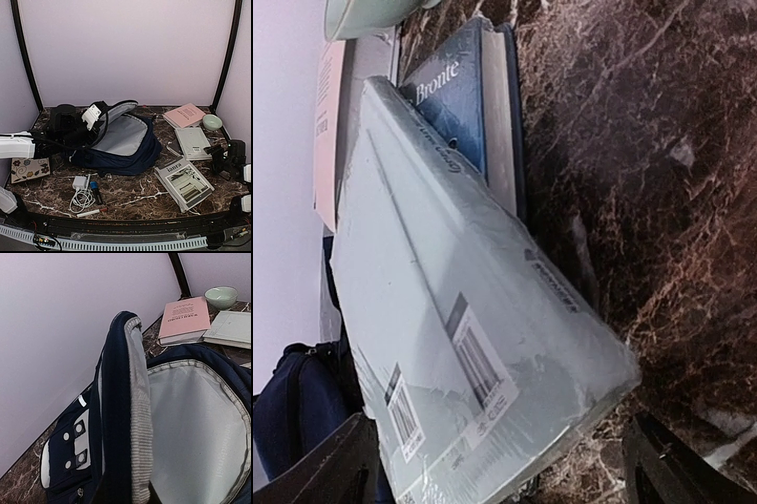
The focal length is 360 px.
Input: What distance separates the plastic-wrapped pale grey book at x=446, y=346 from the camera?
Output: 0.100 metres
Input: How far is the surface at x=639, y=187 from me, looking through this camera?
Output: 0.102 metres
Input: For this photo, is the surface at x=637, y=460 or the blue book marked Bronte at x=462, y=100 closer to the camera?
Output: The surface at x=637, y=460
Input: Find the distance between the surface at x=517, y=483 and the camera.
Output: 0.080 metres
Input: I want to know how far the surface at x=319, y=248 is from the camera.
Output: 0.574 metres
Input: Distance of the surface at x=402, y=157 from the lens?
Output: 0.132 metres
